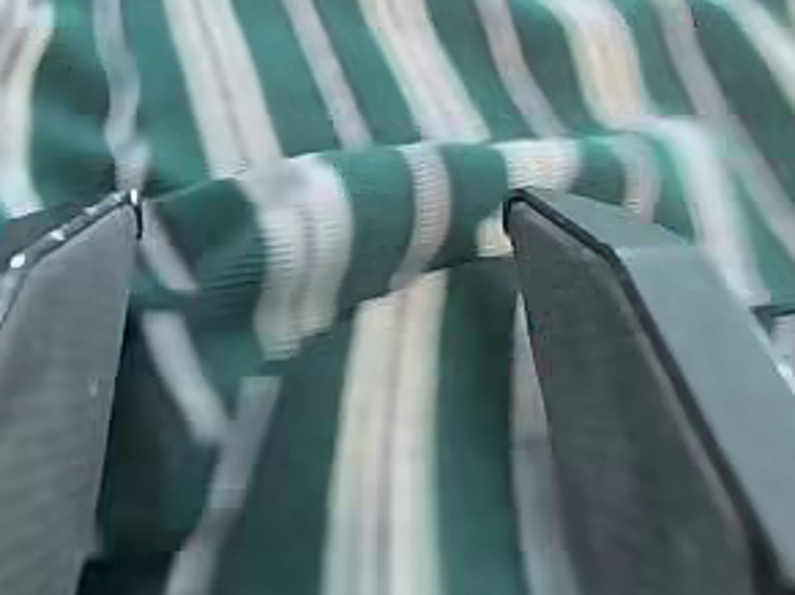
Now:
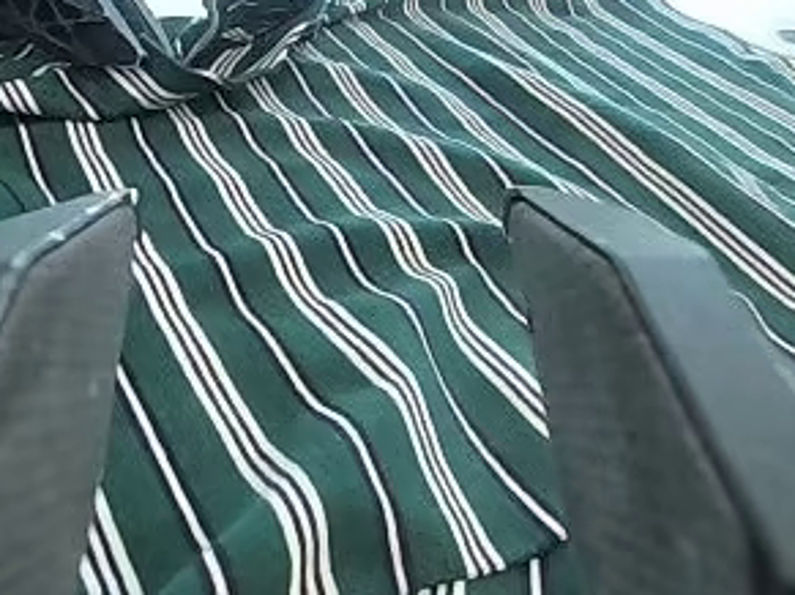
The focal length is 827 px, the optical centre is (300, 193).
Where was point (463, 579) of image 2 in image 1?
hidden
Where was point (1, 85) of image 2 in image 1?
out of view
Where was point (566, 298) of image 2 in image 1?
on the gripper
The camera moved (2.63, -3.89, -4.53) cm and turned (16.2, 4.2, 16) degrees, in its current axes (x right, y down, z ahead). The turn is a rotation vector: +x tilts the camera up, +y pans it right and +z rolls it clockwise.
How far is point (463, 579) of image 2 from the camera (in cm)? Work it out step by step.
Same point in image 1: hidden, so can't triangulate
Depth by eye ≈ 16.6 cm
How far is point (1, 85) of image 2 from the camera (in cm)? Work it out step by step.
Same point in image 1: out of view, so can't triangulate
Depth by eye ≈ 31.0 cm
